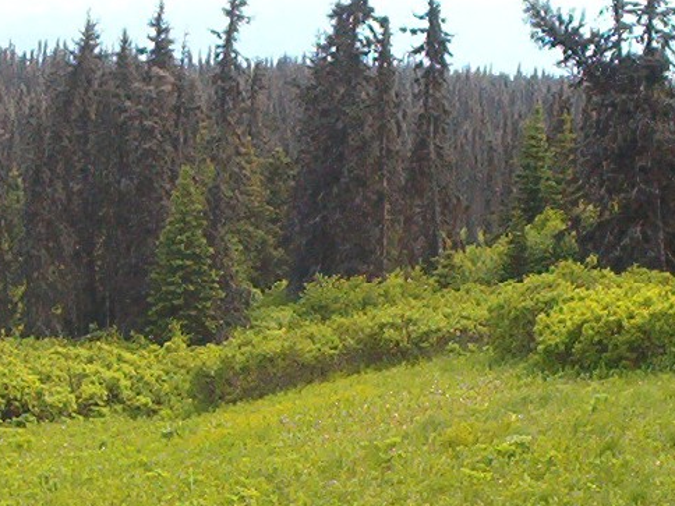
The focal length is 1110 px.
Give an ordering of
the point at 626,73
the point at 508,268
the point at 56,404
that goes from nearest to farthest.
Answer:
the point at 56,404 → the point at 626,73 → the point at 508,268

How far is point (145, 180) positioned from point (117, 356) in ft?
54.1

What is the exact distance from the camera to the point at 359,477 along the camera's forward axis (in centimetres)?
1423

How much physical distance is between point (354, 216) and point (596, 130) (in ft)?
55.3

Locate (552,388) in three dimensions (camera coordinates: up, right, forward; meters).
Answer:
(-2.14, 3.39, 17.78)

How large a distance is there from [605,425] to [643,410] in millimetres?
847

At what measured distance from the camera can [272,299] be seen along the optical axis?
5837cm

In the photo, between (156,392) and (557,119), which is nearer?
(156,392)

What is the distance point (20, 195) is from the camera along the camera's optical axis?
58059mm

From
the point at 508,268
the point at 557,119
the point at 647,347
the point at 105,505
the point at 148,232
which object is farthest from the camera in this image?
the point at 557,119

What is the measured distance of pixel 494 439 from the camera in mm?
14880

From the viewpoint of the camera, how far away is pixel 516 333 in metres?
22.2

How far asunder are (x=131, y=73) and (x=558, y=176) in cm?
2456

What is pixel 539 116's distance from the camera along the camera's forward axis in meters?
65.2

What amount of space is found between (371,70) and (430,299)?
19053mm

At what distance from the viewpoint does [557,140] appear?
68.4 meters

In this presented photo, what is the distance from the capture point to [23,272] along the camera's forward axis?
156 feet

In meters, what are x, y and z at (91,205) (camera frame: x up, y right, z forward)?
(2.15, -11.09, 49.42)

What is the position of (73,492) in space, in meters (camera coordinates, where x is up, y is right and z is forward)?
(-3.51, -3.86, 15.92)

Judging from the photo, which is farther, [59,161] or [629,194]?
[59,161]

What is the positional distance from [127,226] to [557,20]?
2244cm

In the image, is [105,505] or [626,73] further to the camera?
[626,73]

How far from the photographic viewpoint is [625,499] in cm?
1199
